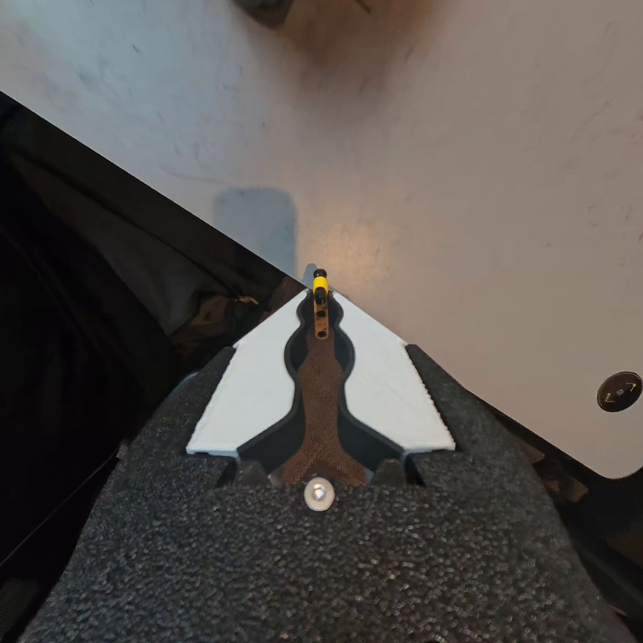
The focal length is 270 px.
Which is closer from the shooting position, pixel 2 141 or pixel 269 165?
pixel 269 165

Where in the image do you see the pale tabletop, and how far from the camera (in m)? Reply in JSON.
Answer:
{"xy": [452, 174], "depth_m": 0.163}

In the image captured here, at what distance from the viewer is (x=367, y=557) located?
0.143ft

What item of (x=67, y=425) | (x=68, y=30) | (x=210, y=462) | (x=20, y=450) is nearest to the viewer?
(x=210, y=462)

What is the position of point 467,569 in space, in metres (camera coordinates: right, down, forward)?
(0.023, 0.039, 0.043)

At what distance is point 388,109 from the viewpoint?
0.153 m

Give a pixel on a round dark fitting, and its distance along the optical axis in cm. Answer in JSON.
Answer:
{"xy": [619, 391], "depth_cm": 20.9}

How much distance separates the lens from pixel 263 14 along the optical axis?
138 millimetres

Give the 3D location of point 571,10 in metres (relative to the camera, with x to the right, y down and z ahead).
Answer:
(0.133, -0.165, 0.144)

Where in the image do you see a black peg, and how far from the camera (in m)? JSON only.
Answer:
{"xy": [319, 272], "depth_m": 0.146}

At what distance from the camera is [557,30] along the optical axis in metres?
0.146

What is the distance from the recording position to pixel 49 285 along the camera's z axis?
222 millimetres

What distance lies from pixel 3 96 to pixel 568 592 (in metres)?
0.416

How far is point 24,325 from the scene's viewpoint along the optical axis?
0.206 metres

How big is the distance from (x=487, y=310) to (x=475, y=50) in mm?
149

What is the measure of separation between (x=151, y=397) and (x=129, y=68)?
30.9cm

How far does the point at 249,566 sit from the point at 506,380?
0.724 feet

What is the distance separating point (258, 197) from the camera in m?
0.162

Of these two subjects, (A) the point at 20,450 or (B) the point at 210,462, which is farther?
(A) the point at 20,450

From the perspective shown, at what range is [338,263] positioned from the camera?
0.175 metres
